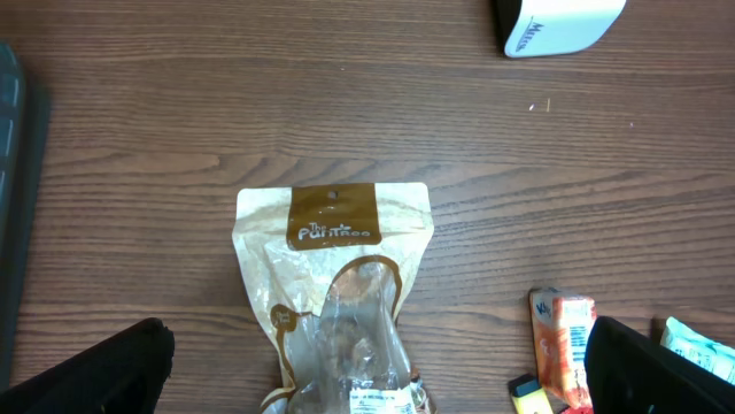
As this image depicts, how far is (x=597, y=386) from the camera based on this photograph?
0.267ft

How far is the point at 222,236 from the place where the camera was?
0.301 metres

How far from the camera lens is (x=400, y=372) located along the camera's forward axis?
0.878 feet

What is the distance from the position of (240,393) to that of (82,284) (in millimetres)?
150

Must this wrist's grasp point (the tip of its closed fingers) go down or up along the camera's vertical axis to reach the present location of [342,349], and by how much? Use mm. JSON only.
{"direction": "down", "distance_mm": 68}

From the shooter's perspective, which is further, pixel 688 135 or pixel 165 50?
pixel 688 135

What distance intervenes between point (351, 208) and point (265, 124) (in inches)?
4.14

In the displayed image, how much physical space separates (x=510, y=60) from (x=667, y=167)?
174 mm

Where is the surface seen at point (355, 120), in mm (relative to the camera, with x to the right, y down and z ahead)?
(-11, -76, 324)

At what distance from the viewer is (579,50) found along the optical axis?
34.0 cm

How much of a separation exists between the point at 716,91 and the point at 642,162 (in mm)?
110

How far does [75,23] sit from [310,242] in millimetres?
285

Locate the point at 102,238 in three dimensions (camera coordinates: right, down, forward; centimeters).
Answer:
(-21.1, 2.5, 29.4)

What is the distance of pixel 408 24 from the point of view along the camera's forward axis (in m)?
0.342

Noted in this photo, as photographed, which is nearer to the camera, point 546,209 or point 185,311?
point 185,311

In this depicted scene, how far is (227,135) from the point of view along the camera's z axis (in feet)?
1.030

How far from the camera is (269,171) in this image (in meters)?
0.311

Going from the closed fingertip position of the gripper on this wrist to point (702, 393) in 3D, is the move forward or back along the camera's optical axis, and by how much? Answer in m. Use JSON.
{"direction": "back", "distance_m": 0.041}

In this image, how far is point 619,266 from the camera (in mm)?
321

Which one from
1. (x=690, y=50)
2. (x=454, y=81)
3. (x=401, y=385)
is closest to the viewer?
(x=401, y=385)

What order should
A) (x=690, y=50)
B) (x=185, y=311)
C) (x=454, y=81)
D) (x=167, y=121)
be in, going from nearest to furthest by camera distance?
(x=185, y=311)
(x=167, y=121)
(x=454, y=81)
(x=690, y=50)

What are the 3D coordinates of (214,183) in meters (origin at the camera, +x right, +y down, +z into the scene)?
(-0.127, -0.020, 0.307)

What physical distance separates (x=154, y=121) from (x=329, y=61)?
0.514 ft

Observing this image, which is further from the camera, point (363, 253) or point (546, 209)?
point (546, 209)

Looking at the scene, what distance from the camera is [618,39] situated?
0.356 m

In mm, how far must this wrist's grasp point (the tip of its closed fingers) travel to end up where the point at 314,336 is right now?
188

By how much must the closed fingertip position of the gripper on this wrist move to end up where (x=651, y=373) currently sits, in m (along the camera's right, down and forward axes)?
(0.049, -0.006, -0.032)
